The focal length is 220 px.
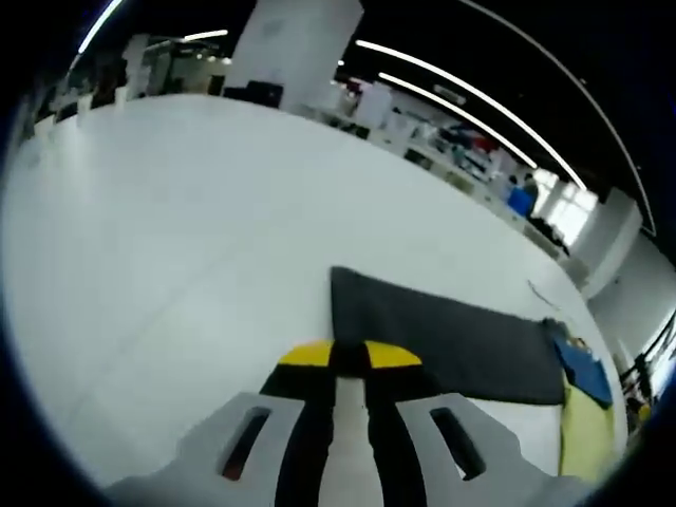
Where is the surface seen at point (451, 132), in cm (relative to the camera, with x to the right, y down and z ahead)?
(284.4, -314.2, 503.4)

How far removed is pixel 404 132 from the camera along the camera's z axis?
187.7cm

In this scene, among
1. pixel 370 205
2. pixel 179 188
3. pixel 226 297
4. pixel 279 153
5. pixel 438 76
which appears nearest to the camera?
pixel 226 297

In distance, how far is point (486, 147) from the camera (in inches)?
192.24

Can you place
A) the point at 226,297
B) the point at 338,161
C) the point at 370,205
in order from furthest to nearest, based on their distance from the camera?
the point at 338,161 > the point at 370,205 > the point at 226,297

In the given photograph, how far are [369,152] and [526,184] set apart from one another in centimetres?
473.8

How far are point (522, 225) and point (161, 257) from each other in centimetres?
268.9

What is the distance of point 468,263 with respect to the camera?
0.975ft

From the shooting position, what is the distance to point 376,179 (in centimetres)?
44.7

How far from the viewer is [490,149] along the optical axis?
486.4 centimetres

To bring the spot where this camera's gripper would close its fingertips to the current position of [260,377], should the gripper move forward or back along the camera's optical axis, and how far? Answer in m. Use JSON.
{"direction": "back", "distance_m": 0.030}

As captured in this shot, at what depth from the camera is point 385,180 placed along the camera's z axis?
46.5 cm

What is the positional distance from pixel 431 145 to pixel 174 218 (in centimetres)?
589.9

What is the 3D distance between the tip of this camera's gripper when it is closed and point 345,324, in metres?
0.017

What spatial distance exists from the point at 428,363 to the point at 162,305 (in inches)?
7.04

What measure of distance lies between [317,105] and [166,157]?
7.090 ft

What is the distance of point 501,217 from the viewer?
6.271ft

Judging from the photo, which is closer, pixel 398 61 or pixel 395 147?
pixel 395 147

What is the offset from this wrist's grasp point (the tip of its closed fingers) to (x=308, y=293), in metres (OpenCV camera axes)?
(-0.024, -0.019, 0.029)

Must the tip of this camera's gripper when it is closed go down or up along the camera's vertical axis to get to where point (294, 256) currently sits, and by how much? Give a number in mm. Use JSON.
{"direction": "up", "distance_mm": 44}

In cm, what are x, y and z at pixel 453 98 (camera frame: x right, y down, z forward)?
(280.1, -391.9, 442.7)

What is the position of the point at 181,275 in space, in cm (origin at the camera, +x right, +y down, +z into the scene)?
(-11.0, 1.8, 11.8)

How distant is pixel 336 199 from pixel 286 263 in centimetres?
15.0

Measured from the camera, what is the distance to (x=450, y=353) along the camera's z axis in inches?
5.93

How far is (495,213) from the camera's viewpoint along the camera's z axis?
191.5 centimetres

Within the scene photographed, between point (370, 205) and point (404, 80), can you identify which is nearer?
point (370, 205)

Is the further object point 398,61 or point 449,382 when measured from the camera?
point 398,61
